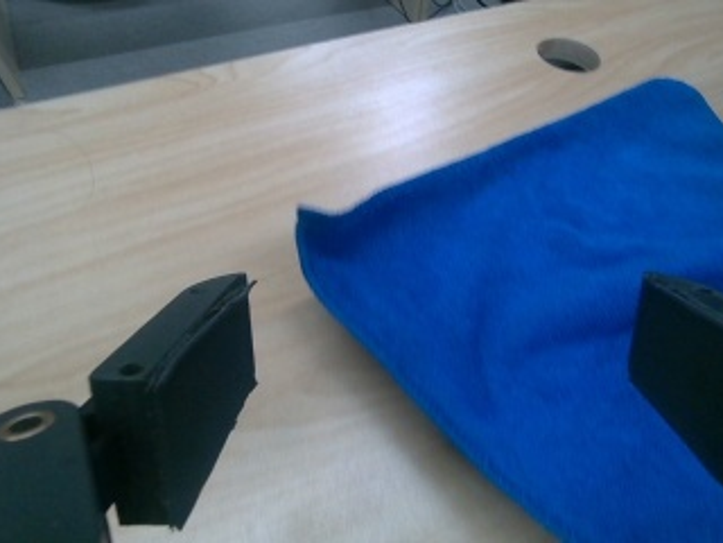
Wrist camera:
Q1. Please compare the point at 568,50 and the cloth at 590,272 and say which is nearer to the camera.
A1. the cloth at 590,272

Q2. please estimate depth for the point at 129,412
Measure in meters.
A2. approx. 0.065 meters

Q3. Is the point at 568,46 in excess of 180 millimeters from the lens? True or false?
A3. true

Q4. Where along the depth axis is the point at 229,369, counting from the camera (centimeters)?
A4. approx. 8.5 centimeters

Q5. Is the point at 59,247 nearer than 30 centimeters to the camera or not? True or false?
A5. true

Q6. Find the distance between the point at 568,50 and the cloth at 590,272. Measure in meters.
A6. approx. 0.227 meters

